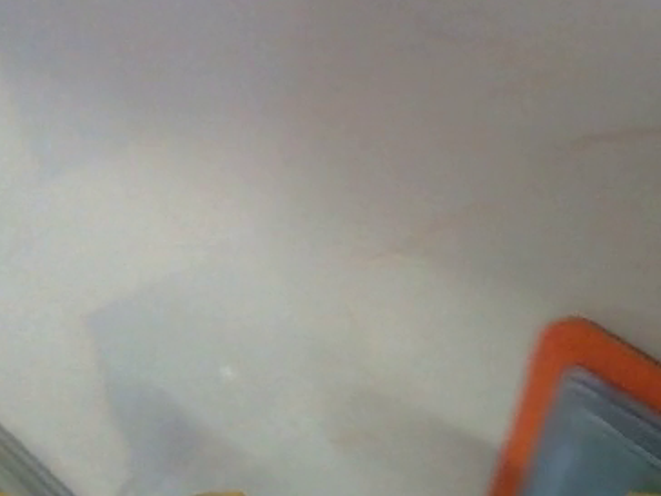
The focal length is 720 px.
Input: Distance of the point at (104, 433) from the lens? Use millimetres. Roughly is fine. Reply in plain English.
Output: Maybe 294 millimeters.
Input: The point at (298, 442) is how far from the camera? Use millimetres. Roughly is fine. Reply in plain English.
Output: It's about 177 millimeters away.
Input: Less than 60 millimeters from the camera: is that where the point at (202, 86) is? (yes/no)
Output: no
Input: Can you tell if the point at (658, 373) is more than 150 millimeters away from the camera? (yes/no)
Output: no
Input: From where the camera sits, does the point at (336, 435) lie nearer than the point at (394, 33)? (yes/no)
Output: no
